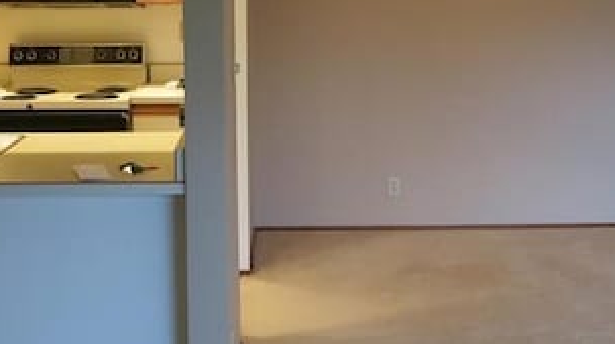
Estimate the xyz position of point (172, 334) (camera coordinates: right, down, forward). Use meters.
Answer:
(-0.44, 0.53, 3.07)

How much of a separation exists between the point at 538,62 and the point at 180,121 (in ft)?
7.07

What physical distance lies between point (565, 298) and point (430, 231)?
1.26m

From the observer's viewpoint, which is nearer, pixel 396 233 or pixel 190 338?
pixel 190 338

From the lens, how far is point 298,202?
5.60 metres

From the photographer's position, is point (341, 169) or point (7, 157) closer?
point (7, 157)

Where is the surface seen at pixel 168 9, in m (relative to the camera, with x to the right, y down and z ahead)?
(-0.83, -0.97, 5.42)

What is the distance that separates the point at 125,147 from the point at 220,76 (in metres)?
0.89

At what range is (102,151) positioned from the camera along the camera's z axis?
131 inches

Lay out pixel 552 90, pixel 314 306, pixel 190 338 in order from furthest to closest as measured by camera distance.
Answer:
pixel 552 90, pixel 314 306, pixel 190 338

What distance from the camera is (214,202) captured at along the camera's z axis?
277 cm

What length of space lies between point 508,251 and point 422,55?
123 cm

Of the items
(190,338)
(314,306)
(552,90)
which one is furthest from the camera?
(552,90)

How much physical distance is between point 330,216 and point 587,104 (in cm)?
169

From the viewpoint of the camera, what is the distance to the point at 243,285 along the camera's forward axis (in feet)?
15.4

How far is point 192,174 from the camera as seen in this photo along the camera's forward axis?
275 centimetres

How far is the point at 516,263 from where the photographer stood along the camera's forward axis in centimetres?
502

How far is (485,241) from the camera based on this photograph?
543cm

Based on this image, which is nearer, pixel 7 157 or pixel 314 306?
pixel 7 157

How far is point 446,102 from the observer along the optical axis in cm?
549

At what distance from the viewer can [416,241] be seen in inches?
214

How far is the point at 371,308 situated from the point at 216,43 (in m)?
2.08

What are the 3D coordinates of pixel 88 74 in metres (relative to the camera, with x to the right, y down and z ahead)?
(-1.30, -0.58, 5.47)
